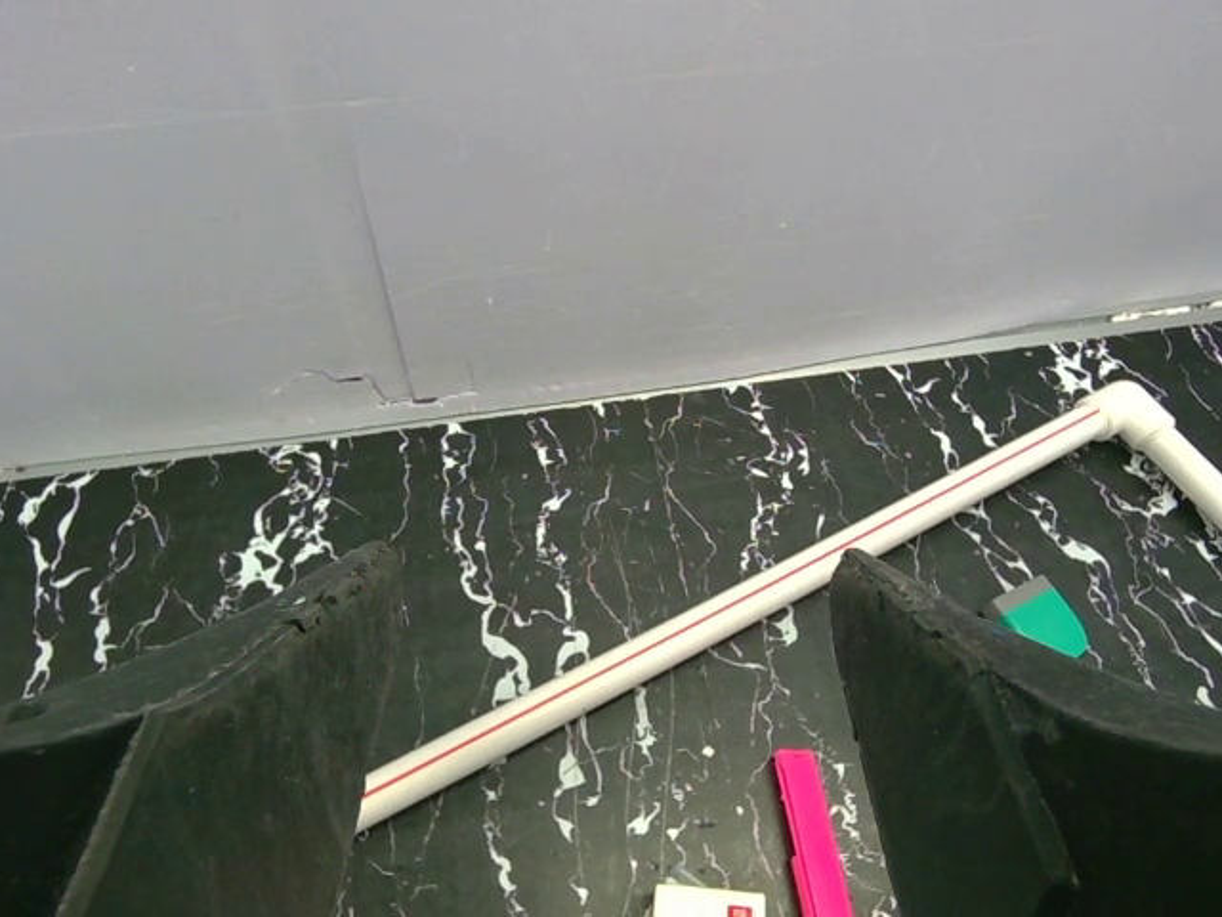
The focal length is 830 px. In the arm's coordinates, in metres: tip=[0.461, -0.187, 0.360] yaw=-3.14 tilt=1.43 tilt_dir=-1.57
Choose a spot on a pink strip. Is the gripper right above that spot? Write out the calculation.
Pink strip: at (818, 868)
Where the gripper would land: (590, 840)
Gap right in the picture ≈ 0.118 m
Gap up in the picture ≈ -0.015 m
Picture right, in the arm's axes = (cos(yaw), sin(yaw)) = (cos(-3.14), sin(-3.14)) = (-1.000, -0.002)
Picture up, in the arm's axes = (-sin(yaw), cos(yaw)) = (0.002, -1.000)
Move = gap right × picture right + gap up × picture up = 0.118 × (-1.000, -0.002) + (-0.015) × (0.002, -1.000) = (-0.118, 0.015) m
Goal = tip + move = (0.461, -0.187) + (-0.118, 0.015) = (0.343, -0.172) m
Distance to move = √((-0.118)² + 0.015²) = 0.119 m
Lined up (within 0.02 m)? 0.119 ≥ 0.02, so no
